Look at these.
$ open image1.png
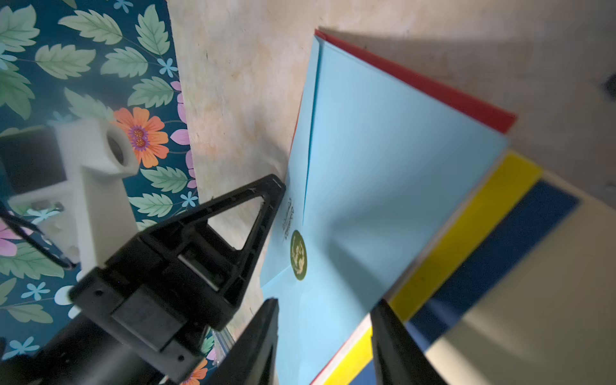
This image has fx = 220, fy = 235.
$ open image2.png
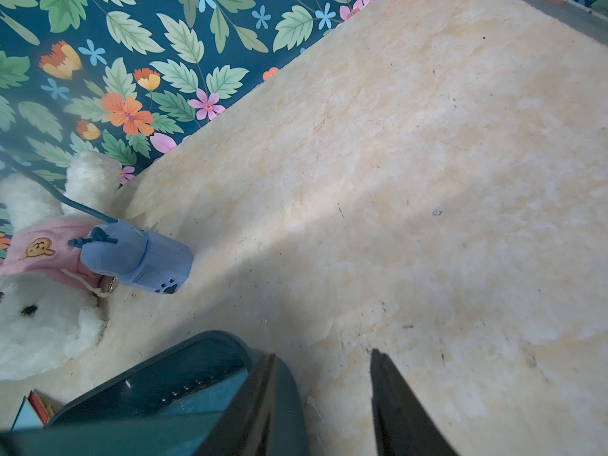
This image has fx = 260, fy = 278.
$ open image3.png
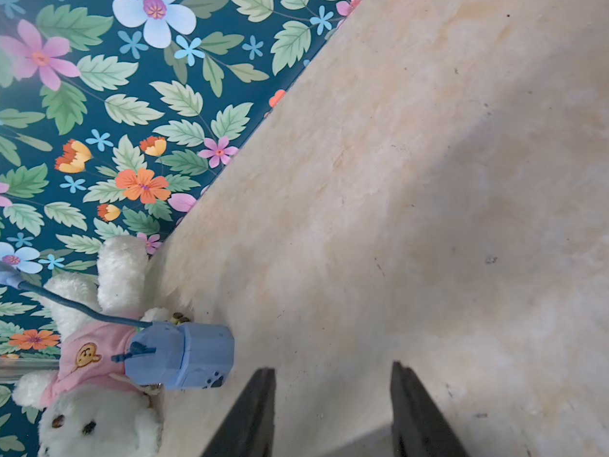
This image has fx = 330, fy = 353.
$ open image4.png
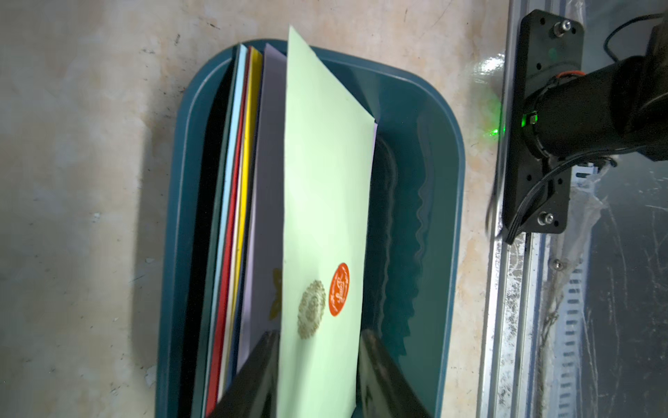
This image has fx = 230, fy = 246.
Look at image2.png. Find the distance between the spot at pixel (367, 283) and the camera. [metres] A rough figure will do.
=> About 0.21 m
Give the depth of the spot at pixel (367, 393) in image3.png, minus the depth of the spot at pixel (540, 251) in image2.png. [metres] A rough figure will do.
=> 0.09 m
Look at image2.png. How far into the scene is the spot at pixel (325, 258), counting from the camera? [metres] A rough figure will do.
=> About 0.24 m
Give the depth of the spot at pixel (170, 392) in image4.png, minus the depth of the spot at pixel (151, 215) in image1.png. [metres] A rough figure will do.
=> -0.32 m
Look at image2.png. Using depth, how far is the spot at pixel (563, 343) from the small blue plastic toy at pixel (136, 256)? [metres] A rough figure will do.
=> About 0.35 m
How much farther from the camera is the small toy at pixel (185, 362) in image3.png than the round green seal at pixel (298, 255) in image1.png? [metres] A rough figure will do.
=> 0.18 m
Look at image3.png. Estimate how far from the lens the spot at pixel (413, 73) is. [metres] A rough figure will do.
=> About 0.31 m
